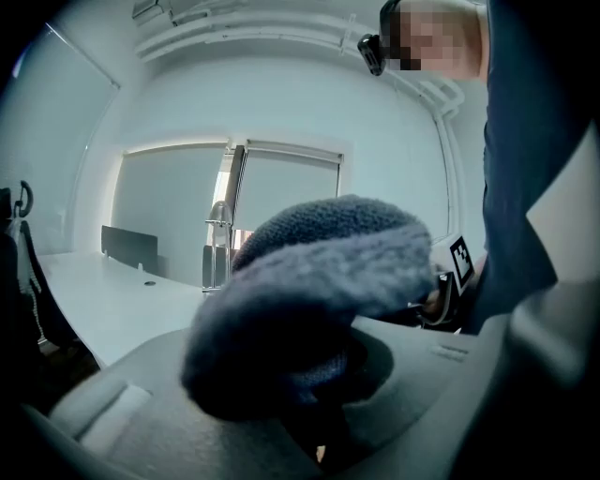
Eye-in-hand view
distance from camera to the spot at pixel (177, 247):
81.5 centimeters
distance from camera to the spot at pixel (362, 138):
87.7 centimeters
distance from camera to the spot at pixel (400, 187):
92.1 centimeters
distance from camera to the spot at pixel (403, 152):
92.2 centimeters
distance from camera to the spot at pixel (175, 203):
81.9 centimeters
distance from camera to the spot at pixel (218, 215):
32.2 centimeters
